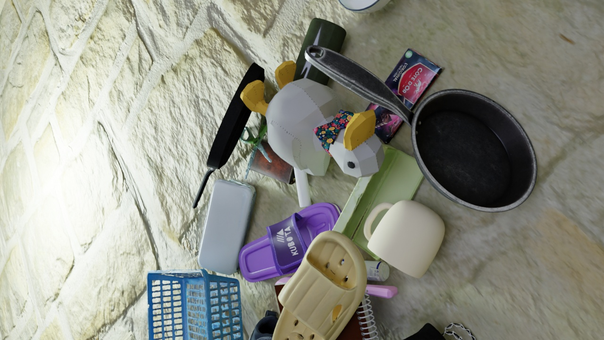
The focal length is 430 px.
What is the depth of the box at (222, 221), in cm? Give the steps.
Edge pixels: (236, 180), (214, 271)
Actual span across the line of sight ≈ 20.3 cm
Span in the image = √((236 - 214)² + (271 - 180)²) = 94 px
Depth = focal length × actual span / span in the image = 430 × 20.3 / 94 = 92.9 cm
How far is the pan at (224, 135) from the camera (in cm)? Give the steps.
Edge pixels: (260, 66), (194, 208)
Actual span across the line of sight ≈ 32.2 cm
Span in the image = √((260 - 194)² + (208 - 66)²) = 157 px
Depth = focal length × actual span / span in the image = 430 × 32.2 / 157 = 88.2 cm
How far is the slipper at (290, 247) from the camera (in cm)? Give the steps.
Edge pixels: (245, 279), (336, 205)
Actual span across the line of sight ≈ 22.8 cm
Span in the image = √((336 - 245)² + (279 - 205)²) = 117 px
Depth = focal length × actual span / span in the image = 430 × 22.8 / 117 = 83.8 cm
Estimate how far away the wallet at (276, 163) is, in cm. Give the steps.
Edge pixels: (251, 163), (294, 179)
Actual span across the line of sight ≈ 9.7 cm
Span in the image = √((294 - 251)² + (179 - 163)²) = 46 px
Depth = focal length × actual span / span in the image = 430 × 9.7 / 46 = 90.7 cm
